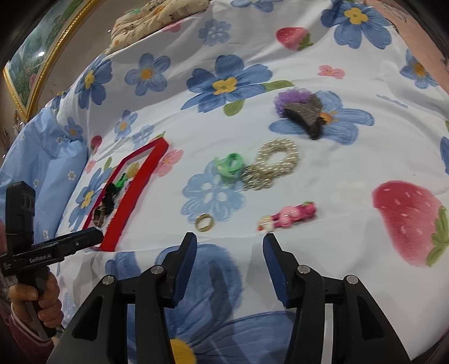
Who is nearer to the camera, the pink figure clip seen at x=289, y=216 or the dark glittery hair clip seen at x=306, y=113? the pink figure clip
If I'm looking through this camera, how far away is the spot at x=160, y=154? about 36.8 centimeters
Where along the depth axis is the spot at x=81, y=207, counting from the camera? about 46.0 centimeters
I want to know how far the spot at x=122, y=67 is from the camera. about 42.1 centimeters
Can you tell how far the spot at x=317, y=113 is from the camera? about 20.1 centimeters
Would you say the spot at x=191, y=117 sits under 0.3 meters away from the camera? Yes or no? no
